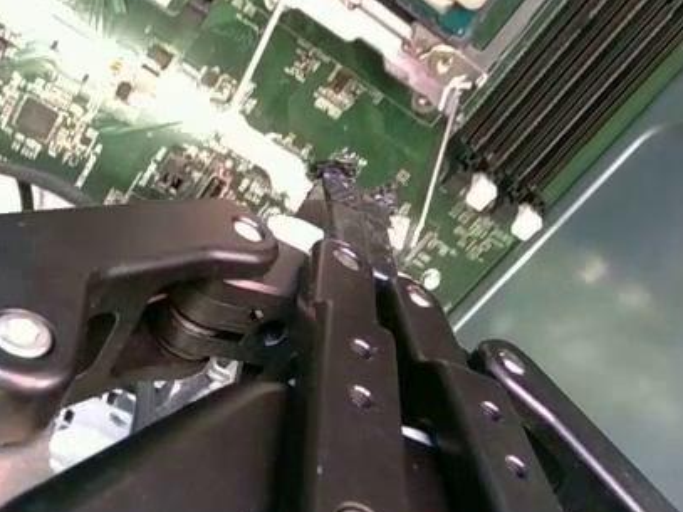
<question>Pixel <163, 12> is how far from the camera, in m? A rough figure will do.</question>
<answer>0.19 m</answer>
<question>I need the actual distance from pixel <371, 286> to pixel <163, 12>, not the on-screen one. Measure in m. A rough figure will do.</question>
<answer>0.12 m</answer>
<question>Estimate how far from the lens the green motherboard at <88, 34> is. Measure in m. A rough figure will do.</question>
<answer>0.19 m</answer>
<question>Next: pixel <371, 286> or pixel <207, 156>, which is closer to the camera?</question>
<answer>Pixel <371, 286></answer>
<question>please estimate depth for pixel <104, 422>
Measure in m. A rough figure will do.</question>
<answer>0.17 m</answer>
